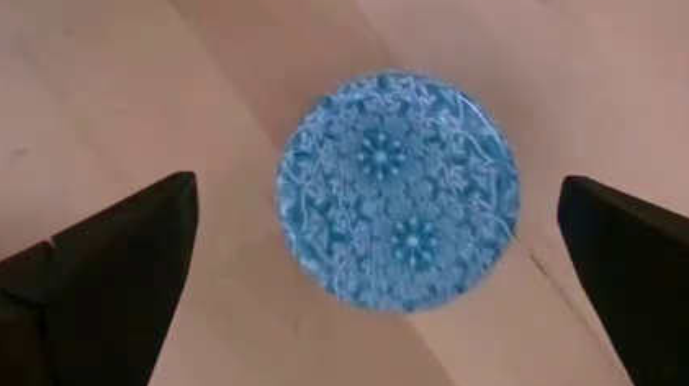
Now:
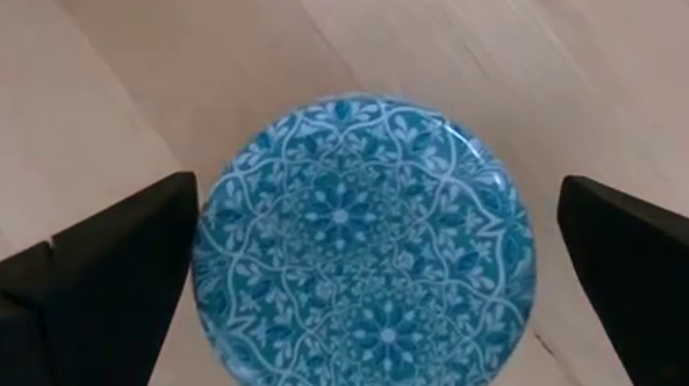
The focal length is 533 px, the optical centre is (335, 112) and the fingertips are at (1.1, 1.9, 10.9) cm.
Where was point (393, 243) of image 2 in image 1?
[418, 175]
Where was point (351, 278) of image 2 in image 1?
[387, 200]
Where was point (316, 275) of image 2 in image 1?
[362, 198]
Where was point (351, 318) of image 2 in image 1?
[387, 228]
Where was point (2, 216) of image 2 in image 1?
[125, 165]
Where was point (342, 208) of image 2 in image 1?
[382, 151]
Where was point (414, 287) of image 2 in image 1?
[432, 207]
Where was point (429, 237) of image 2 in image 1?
[443, 172]
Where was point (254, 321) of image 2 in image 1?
[319, 229]
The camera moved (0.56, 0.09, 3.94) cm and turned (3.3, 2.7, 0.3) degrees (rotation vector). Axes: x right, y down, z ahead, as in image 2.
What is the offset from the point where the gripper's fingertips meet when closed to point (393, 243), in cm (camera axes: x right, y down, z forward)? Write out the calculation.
Match in image 1: (418, 175)
Lens distortion: small
With the camera's turn undone = (418, 175) rotated by (-3.3, -2.7, -0.3) degrees = (393, 206)
Disparity in y = 206 − 243 = -37 px
Pixels from centre = 206 − 112 = 94 px
Depth = (focal length × move down − pixels from centre × move ahead) / disparity = (533 × 0.09 − 94 × 3.94) / (-37) = (47.97 − 370.36) / (-37) = -322.39 / (-37) = 8.7 cm
Right of the camera = (x − centre x) × depth / focal length = (393 − 335) × 8.7 / 533 = 0.9 cm
Down from the camera = (y − centre y) × depth / focal length = (243 − 112) × 8.7 / 533 = 2.1 cm
Offset = (right, down, depth) − fingertips = (0.9, 2.1, 8.7) − (1.1, 1.9, 10.9) = (-0.2, 0.2, -2.2) cm
Between the fingers? yes
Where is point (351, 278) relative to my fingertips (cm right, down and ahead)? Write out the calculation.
Match in image 1: (387, 200)
Lens distortion: small
With the camera's turn undone = (387, 200) rotated by (-3.3, -2.7, -0.3) degrees = (363, 231)
Disparity in y = 231 − 278 = -47 px
Pixels from centre = 231 − 112 = 119 px
Depth = (focal length × move down − pixels from centre × move ahead) / disparity = (533 × 0.09 − 119 × 3.94) / (-47) = (47.97 − 468.86) / (-47) = -420.89 / (-47) = 9.0 cm
Right of the camera = (x − centre x) × depth / focal length = (351 − 335) × 9.0 / 533 = 0.3 cm
Down from the camera = (y − centre y) × depth / focal length = (278 − 112) × 9.0 / 533 = 2.8 cm
Offset = (right, down, depth) − fingertips = (0.3, 2.8, 9.0) − (1.1, 1.9, 10.9) = (-0.8, 0.9, -1.9) cm
Between the fingers? yes
